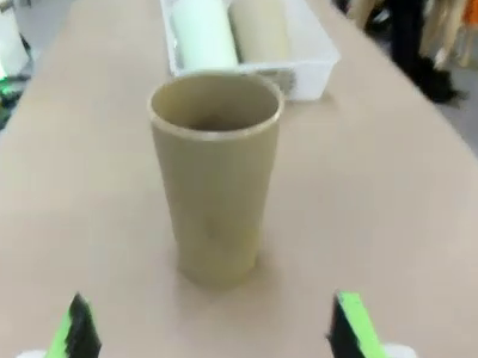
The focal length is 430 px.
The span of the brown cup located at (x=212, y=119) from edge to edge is 6.9 centimetres.
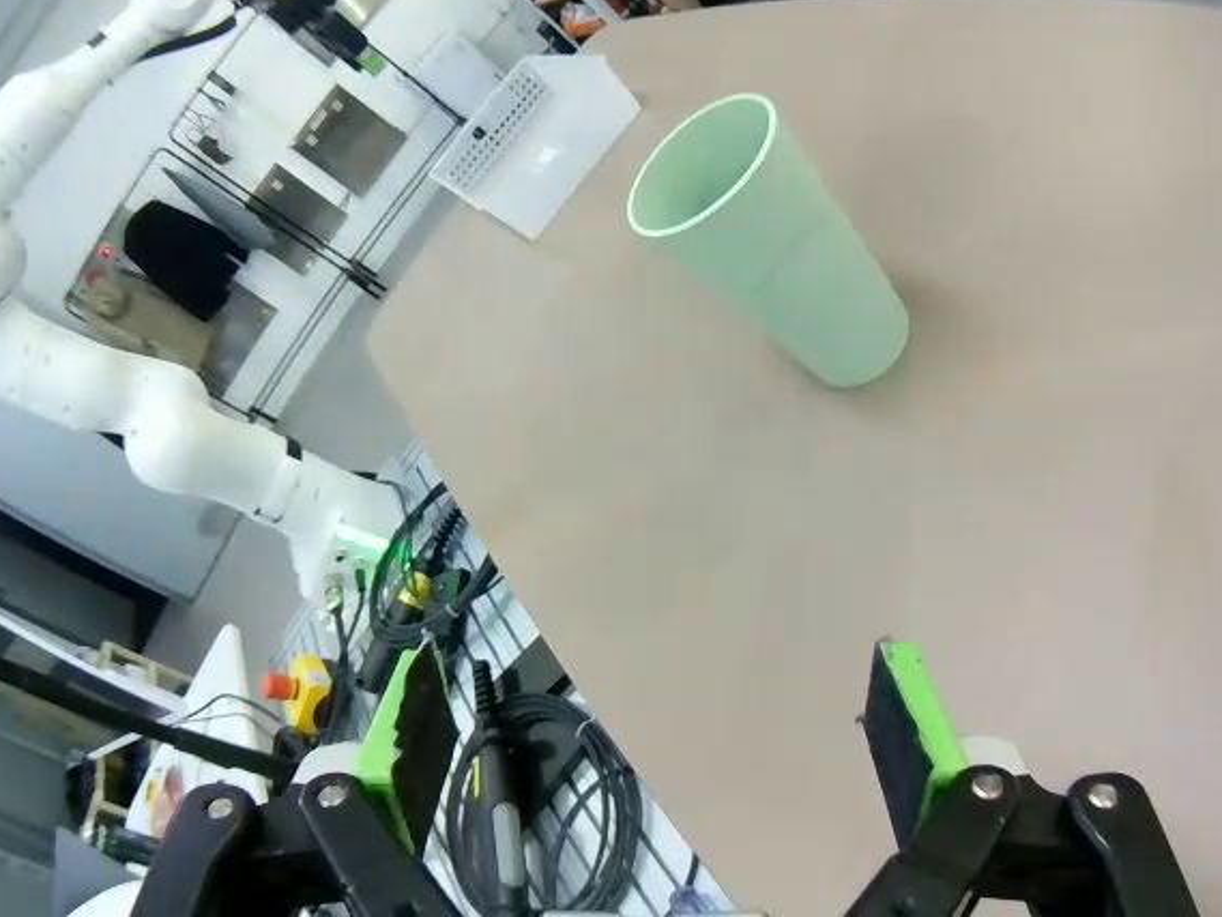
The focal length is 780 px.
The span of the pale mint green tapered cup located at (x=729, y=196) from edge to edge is 7.1 centimetres.
